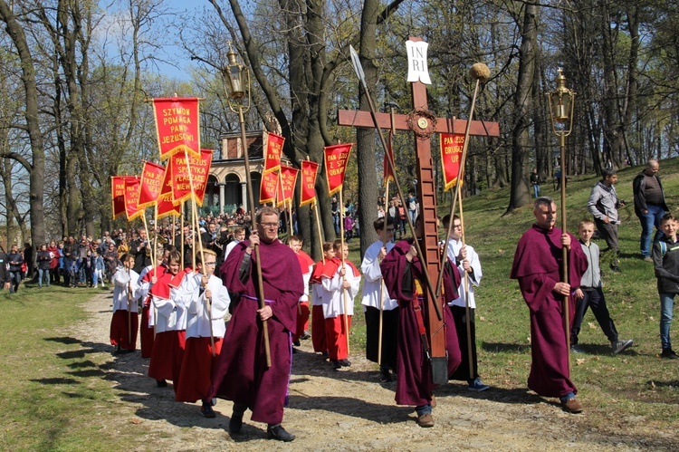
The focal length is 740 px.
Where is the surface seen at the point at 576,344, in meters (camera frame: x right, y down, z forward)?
(3.11, 1.56, 9.66)

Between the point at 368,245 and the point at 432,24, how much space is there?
513 inches

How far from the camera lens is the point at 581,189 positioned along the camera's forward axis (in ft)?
83.8

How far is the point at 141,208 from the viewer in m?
12.4

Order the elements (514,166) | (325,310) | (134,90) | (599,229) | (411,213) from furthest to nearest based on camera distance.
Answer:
(134,90), (411,213), (514,166), (599,229), (325,310)

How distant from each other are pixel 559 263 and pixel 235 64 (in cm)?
380

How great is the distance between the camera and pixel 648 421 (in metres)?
6.54

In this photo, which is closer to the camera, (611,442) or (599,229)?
(611,442)

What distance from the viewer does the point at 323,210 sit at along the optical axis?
17.9 metres

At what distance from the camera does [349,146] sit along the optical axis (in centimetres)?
1193

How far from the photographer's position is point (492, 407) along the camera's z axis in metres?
7.39

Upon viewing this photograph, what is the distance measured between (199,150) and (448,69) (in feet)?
50.2

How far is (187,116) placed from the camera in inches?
354

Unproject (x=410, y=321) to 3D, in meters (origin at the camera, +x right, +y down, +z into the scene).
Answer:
(0.67, 0.90, 6.99)

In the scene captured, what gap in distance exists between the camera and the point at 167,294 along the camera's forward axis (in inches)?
341

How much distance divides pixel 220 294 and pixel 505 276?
878 centimetres

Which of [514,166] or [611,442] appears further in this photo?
[514,166]

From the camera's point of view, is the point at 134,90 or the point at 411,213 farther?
the point at 134,90

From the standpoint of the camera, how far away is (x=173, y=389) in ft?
30.3

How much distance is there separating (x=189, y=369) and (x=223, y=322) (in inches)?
24.2

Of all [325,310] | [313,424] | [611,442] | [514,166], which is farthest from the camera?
[514,166]

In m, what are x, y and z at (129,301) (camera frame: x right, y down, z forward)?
(-3.51, 1.26, 12.33)

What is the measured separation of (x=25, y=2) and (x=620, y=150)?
88.0ft
